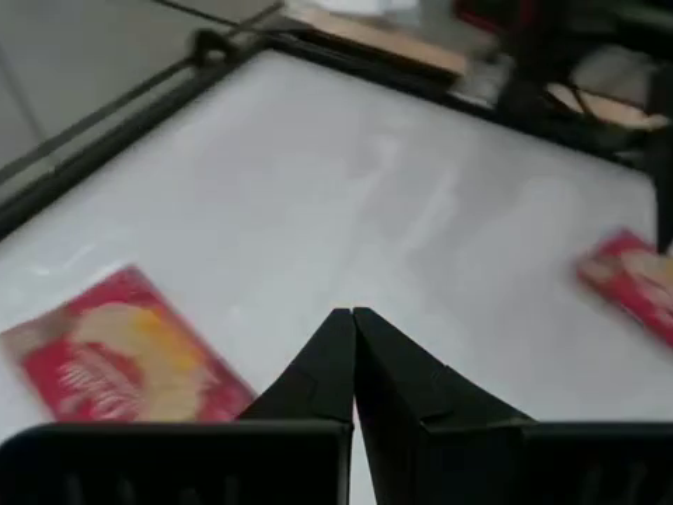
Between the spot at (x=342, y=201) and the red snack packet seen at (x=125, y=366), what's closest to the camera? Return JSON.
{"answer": "red snack packet seen at (x=125, y=366)"}

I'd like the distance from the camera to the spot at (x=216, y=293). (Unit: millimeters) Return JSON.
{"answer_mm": 368}

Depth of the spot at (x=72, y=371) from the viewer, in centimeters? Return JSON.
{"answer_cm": 29.1}

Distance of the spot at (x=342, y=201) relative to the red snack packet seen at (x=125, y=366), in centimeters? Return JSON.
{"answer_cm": 26.0}

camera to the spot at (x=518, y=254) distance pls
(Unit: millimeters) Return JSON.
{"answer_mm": 452}

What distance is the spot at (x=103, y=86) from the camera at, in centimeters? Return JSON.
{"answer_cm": 201.7}

